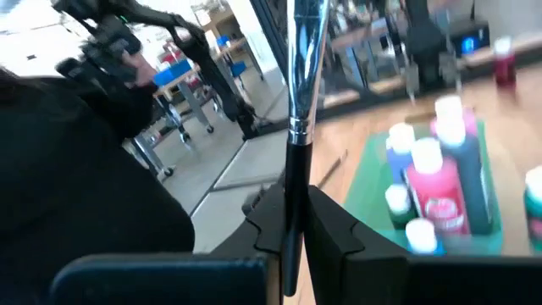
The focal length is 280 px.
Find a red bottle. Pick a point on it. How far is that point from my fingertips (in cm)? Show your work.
Where the fingertips would meet: pixel (296, 197), depth ~ 10.9 cm
Red bottle: pixel (432, 174), depth ~ 28.8 cm
Ahead = object depth - fingertip depth = 28.8 - 10.9 = 17.9 cm
Right of the fingertips ~ 16.0 cm
Down from the fingertips ~ 0.6 cm
Distance = sqrt(ahead**2 + right**2 + down**2) = sqrt(17.9**2 + 16.0**2 + 0.6**2) = 24.0 cm
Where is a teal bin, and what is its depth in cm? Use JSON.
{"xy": [366, 204], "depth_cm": 44.3}
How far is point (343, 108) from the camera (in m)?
0.86
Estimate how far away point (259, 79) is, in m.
6.01
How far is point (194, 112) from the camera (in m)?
4.62
